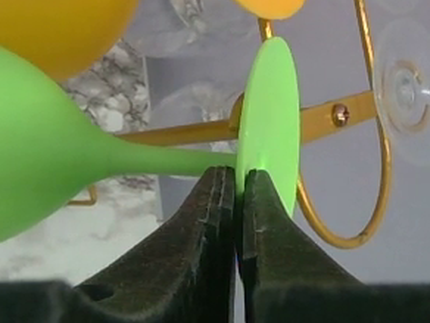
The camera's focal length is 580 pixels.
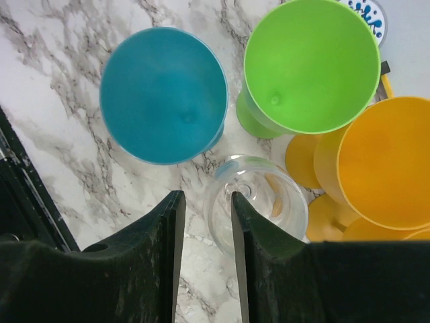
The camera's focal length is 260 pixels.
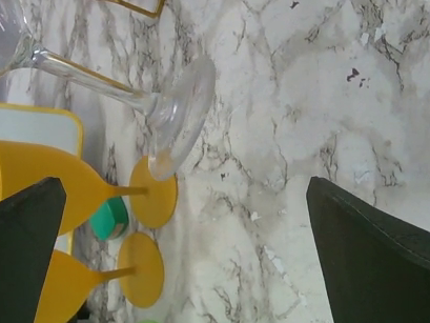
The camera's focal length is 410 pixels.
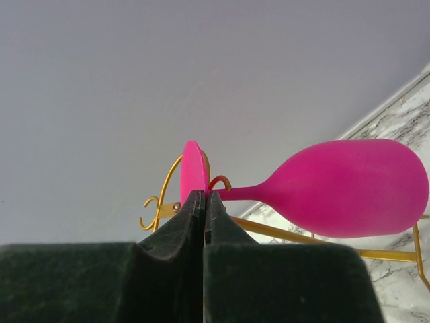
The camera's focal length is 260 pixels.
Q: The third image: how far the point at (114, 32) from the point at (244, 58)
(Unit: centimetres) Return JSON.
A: {"answer_cm": 20.8}
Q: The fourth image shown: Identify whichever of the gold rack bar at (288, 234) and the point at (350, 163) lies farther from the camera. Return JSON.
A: {"answer": "gold rack bar at (288, 234)"}
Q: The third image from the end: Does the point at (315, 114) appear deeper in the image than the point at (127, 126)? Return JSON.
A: {"answer": true}
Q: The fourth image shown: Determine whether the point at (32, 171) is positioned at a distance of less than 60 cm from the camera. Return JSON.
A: {"answer": true}
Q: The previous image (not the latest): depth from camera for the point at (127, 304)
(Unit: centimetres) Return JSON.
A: {"answer_cm": 44.1}
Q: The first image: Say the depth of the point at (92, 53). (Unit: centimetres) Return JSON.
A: {"answer_cm": 24.1}
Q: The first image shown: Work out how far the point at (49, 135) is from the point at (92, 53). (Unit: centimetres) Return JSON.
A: {"answer_cm": 7.9}
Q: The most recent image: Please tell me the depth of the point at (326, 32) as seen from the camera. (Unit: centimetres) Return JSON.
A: {"answer_cm": 34.9}
